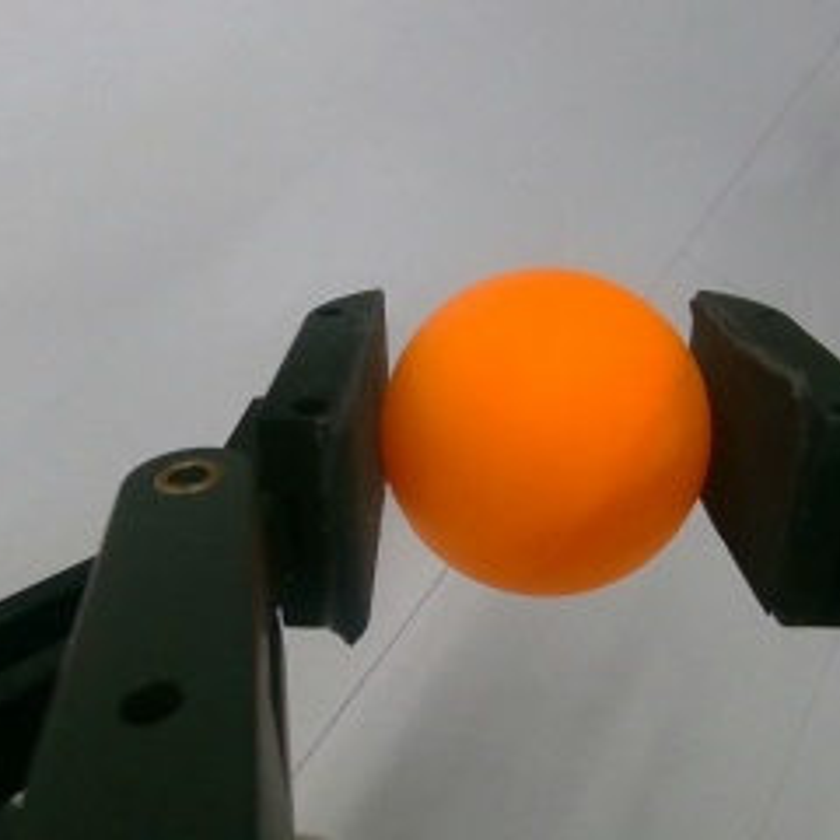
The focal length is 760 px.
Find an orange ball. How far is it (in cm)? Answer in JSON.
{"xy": [544, 411], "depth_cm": 8.6}
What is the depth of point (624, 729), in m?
0.17
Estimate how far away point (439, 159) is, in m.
0.25
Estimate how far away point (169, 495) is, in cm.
7.3
